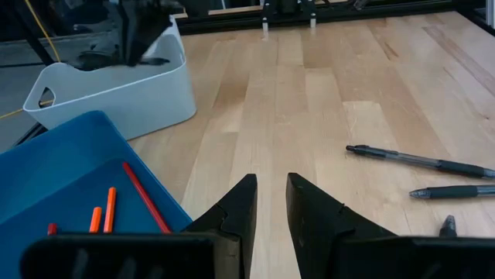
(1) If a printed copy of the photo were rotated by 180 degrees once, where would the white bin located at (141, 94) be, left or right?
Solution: Right.
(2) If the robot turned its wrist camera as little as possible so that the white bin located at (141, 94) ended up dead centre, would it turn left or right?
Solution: Left.
